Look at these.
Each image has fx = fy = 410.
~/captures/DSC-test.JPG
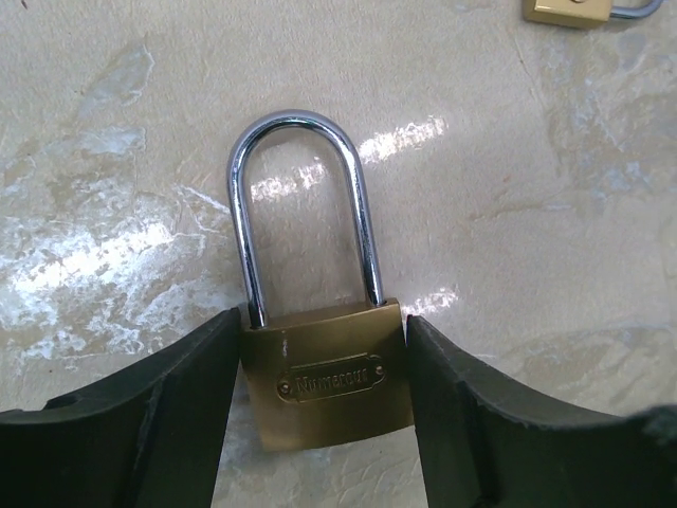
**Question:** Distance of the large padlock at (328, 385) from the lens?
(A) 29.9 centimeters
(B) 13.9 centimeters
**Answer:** (B) 13.9 centimeters

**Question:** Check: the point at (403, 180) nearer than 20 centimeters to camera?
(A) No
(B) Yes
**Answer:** (B) Yes

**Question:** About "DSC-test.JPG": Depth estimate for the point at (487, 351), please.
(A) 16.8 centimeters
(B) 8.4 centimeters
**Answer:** (A) 16.8 centimeters

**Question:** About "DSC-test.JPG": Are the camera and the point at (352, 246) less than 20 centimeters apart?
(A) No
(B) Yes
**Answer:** (B) Yes

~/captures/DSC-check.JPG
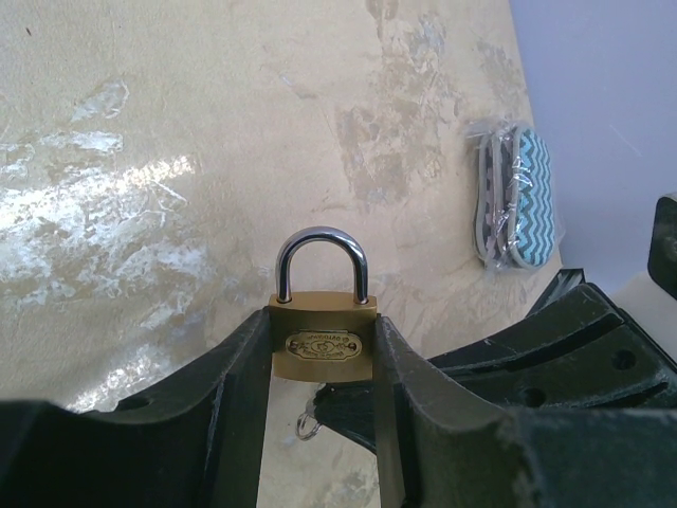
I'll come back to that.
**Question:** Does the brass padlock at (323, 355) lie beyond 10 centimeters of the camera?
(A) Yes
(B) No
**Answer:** (A) Yes

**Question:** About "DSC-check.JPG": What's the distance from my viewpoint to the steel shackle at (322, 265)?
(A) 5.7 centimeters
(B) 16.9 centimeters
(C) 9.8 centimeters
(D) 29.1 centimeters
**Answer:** (D) 29.1 centimeters

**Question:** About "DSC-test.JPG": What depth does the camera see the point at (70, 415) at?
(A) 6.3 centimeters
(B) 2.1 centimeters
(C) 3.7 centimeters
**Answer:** (A) 6.3 centimeters

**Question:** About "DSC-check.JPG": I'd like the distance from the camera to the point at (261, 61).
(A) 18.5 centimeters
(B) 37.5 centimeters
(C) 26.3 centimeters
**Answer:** (C) 26.3 centimeters

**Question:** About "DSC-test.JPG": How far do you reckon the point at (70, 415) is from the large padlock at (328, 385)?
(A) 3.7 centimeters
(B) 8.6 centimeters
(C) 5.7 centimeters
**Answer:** (B) 8.6 centimeters

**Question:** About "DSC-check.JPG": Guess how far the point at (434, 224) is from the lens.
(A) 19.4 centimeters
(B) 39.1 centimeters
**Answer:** (B) 39.1 centimeters

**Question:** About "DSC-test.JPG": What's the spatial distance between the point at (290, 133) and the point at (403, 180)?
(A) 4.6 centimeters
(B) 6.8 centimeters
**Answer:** (A) 4.6 centimeters

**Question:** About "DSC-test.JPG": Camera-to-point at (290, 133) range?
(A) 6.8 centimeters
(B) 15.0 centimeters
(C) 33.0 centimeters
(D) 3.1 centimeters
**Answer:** (B) 15.0 centimeters

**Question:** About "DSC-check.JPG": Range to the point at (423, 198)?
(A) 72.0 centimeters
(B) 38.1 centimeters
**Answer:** (B) 38.1 centimeters

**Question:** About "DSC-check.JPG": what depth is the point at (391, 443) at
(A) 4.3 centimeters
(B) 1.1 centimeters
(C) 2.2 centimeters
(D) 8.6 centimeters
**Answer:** (D) 8.6 centimeters

